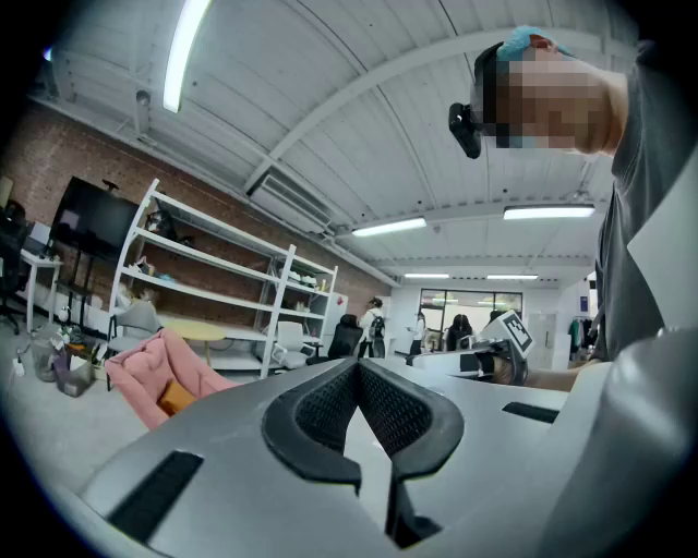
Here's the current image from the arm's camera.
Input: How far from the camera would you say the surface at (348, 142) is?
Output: 1.51 metres
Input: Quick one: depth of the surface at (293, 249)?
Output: 2.45 metres
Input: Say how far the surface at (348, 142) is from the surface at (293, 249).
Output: 1.64 metres
